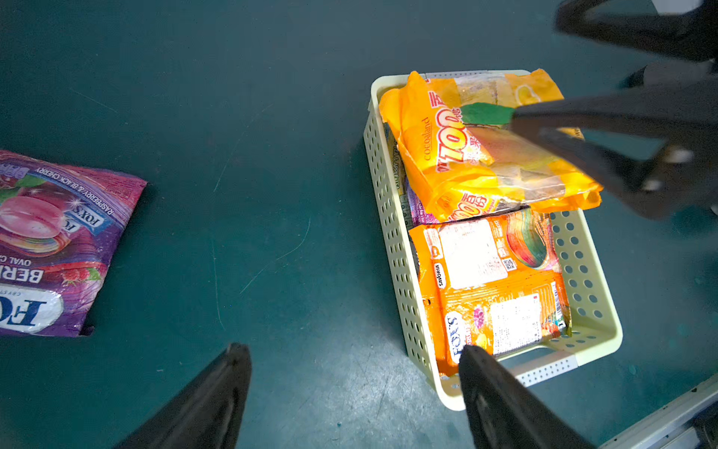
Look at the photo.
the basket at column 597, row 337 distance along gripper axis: 117 millimetres
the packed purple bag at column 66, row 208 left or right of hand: left
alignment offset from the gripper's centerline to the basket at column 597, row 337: right 252 millimetres; down 134 millimetres
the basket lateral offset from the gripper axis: right 252 millimetres
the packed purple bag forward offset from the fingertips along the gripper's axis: 149 millimetres
